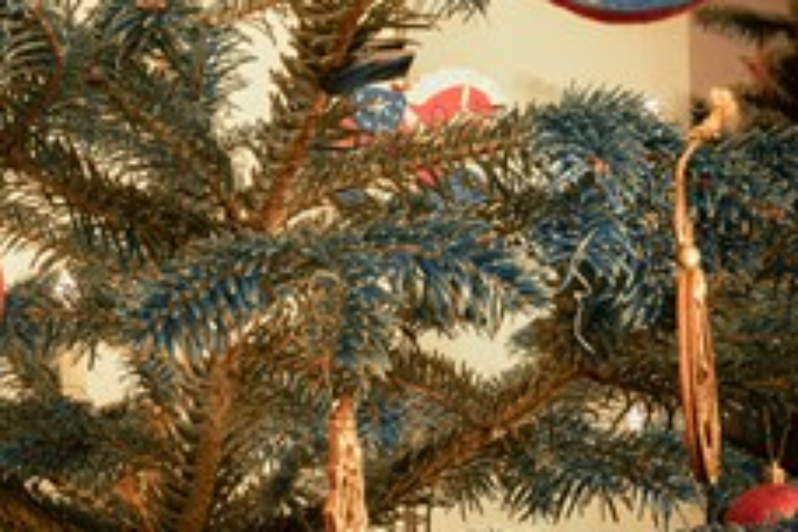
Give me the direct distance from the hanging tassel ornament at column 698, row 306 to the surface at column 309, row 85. 136 millimeters
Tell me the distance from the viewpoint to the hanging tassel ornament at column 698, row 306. 567 millimeters
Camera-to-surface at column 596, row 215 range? 575 millimeters
